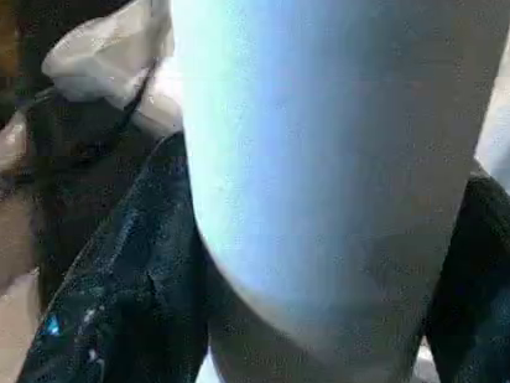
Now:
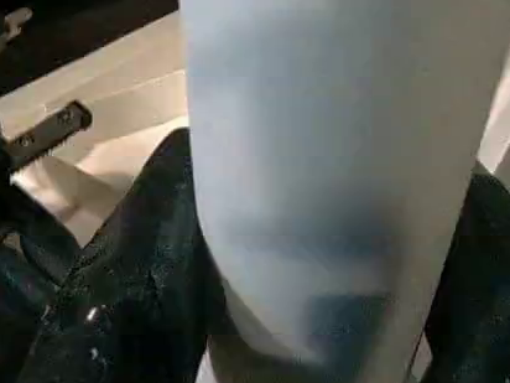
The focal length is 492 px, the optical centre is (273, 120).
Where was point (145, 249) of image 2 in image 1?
on the gripper
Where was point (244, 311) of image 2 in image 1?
moved
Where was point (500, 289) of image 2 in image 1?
on the gripper
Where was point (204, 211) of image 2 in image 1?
on the gripper
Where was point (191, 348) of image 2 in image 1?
on the gripper
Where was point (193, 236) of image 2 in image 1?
on the gripper
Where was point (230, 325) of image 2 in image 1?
on the gripper
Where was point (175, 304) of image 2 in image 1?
on the gripper
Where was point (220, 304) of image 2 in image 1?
on the gripper
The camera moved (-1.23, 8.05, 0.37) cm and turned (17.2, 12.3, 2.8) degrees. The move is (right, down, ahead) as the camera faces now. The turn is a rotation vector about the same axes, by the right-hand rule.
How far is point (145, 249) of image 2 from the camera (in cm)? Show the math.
In image 1: it moves with the camera, so can't triangulate
Depth by eye ≈ 6.1 cm
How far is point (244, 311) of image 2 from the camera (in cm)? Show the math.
In image 1: it moved, so can't triangulate
Depth by eye ≈ 7.0 cm
